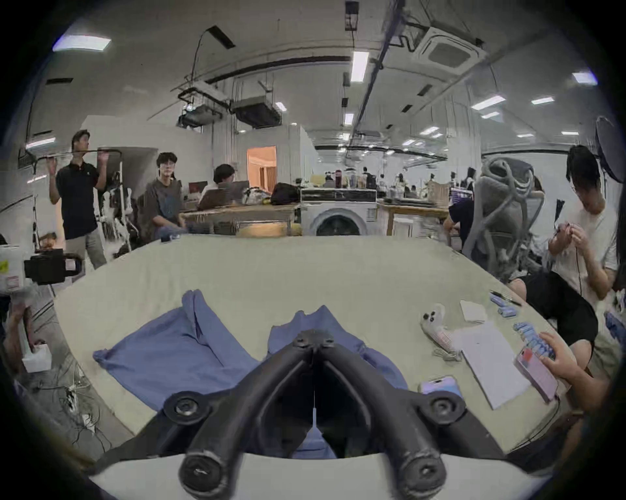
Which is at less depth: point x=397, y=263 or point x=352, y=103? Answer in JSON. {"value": "point x=397, y=263"}
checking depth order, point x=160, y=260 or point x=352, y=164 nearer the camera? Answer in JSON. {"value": "point x=160, y=260"}
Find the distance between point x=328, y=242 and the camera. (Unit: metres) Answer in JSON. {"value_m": 1.01}
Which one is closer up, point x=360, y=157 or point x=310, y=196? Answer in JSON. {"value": "point x=310, y=196"}
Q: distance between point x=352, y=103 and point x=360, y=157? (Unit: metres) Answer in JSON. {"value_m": 2.34}
